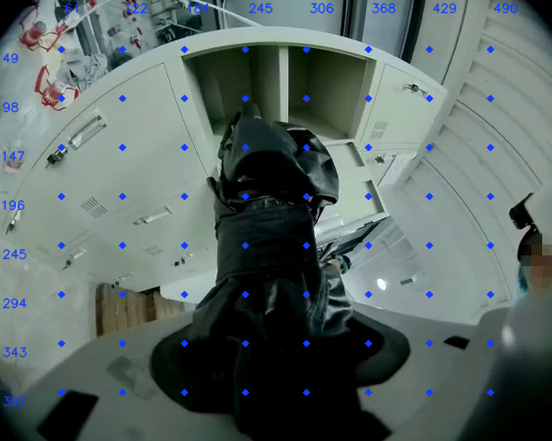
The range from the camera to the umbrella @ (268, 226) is 0.108 meters.
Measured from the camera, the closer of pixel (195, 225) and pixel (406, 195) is pixel (195, 225).
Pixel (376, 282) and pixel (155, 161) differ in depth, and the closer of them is pixel (155, 161).
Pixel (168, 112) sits 0.210 meters from the camera.
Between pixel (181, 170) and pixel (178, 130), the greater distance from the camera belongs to pixel (181, 170).
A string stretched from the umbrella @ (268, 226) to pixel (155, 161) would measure 0.334 meters.
